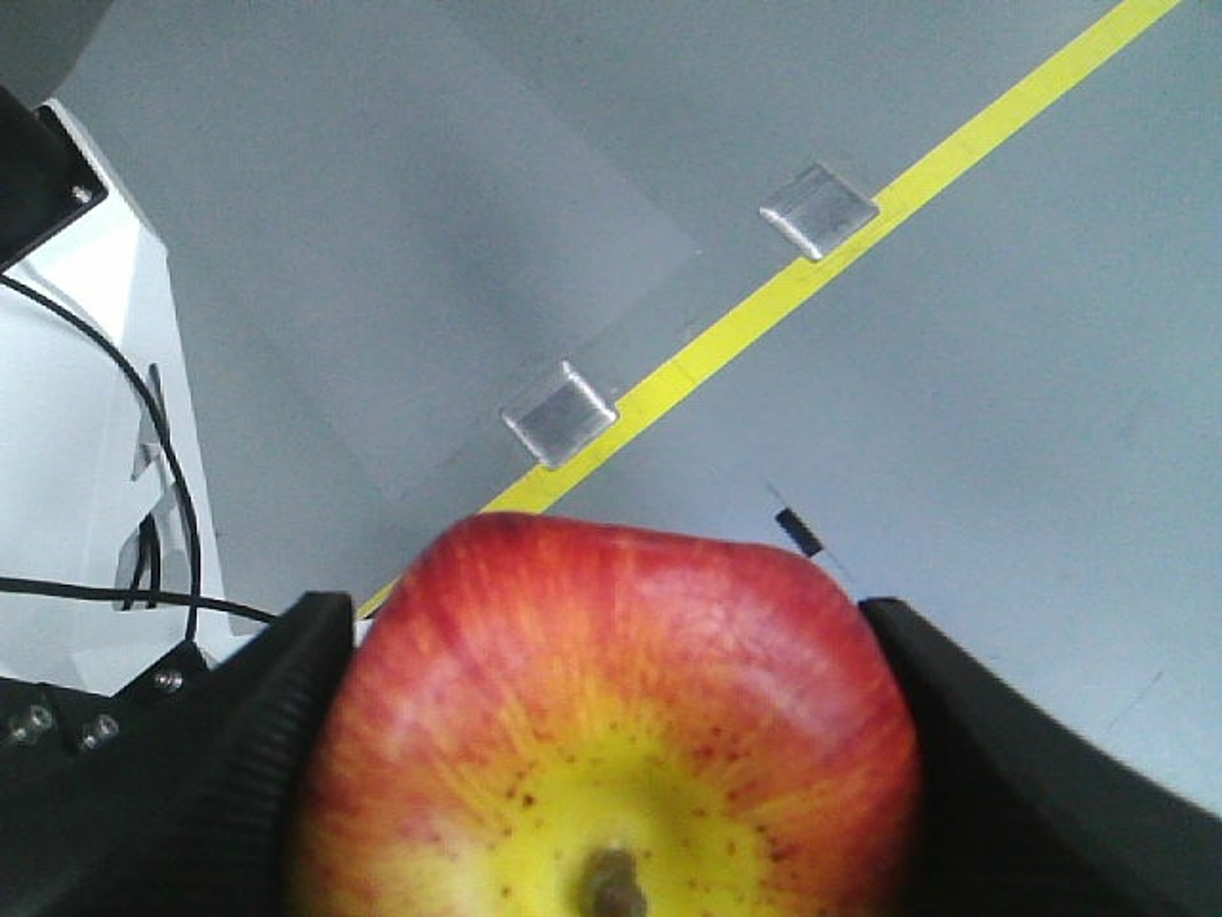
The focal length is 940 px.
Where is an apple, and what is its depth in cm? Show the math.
Location: (592, 721)
Opposite edges: (329, 715), (907, 715)
Span in pixels = 907 - 329 = 578 px
Actual span ≈ 6.0 cm
Depth = focal length × actual span / span in pixels = 940 × 6.0 / 578 = 9.8 cm
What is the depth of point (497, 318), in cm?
132.8
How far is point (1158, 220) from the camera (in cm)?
128.3
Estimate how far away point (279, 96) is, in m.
1.601
